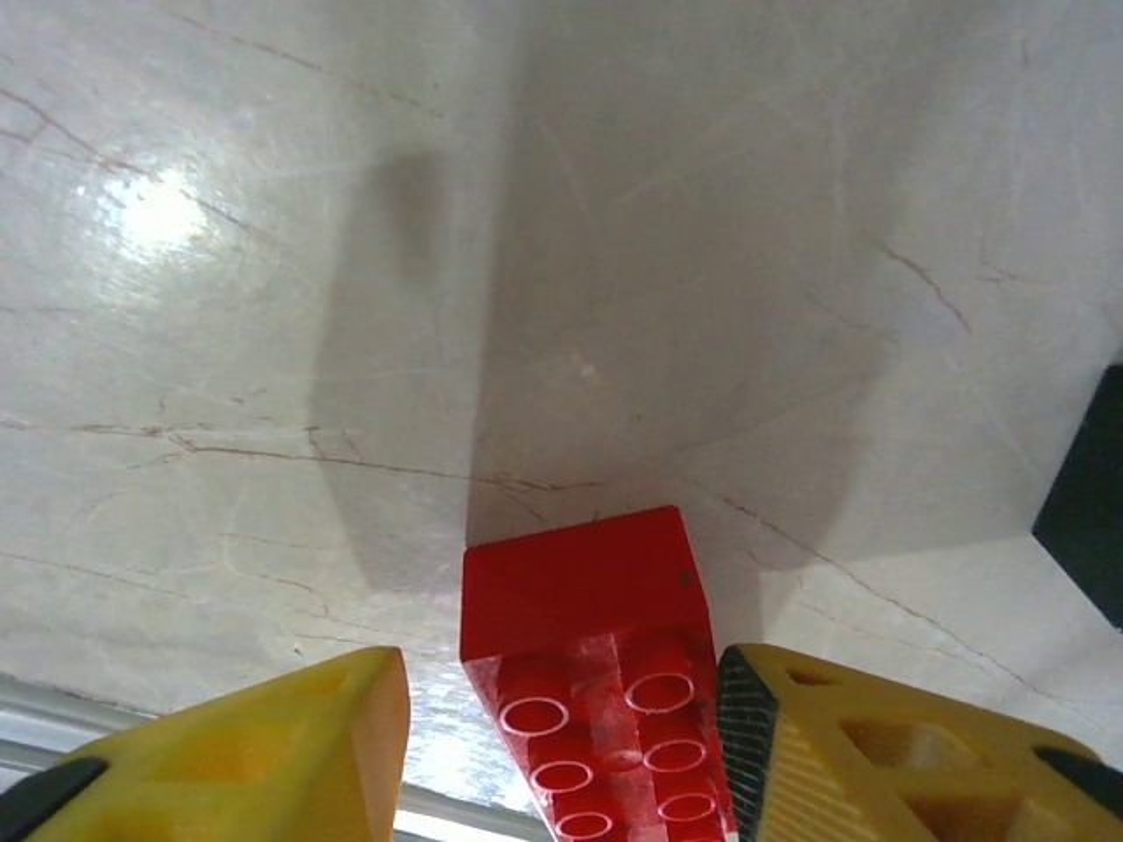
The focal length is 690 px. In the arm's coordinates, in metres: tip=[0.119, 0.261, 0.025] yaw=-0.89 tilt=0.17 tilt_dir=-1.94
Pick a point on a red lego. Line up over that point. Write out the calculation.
Red lego: at (586, 644)
Where the gripper would land: (564, 683)
Gap right in the image ≈ 0.003 m
Gap up in the image ≈ 0.010 m
Image right, in the arm's axes = (cos(yaw), sin(yaw)) = (cos(-0.89), sin(-0.89)) = (0.629, -0.777)
Image up, in the arm's axes = (-sin(yaw), cos(yaw)) = (0.777, 0.629)
Move = gap right × image right + gap up × image up = 0.003 × (0.629, -0.777) + 0.010 × (0.777, 0.629) = (0.010, 0.004) m
New position = tip + move = (0.119, 0.261) + (0.010, 0.004) = (0.129, 0.265) m
Length of the move = √(0.010² + 0.004²) = 0.011 m
Lined up before moving (within 0.02 m)? 0.011 < 0.02, so yes
